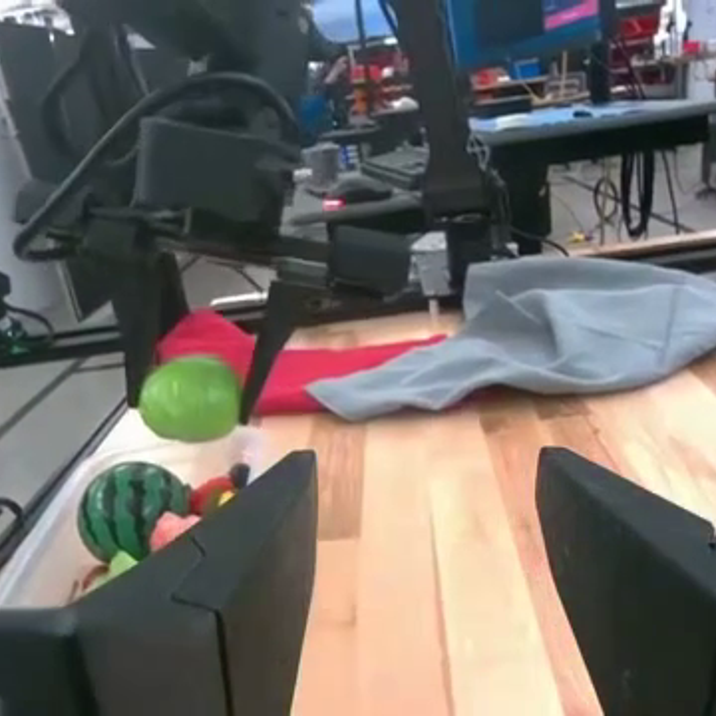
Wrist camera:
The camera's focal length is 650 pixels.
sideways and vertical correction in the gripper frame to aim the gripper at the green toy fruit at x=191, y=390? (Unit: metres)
left by 0.093 metres and down by 0.062 metres
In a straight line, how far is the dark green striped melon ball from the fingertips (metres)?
~0.288 metres
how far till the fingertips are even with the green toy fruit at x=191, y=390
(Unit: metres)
~0.179 metres
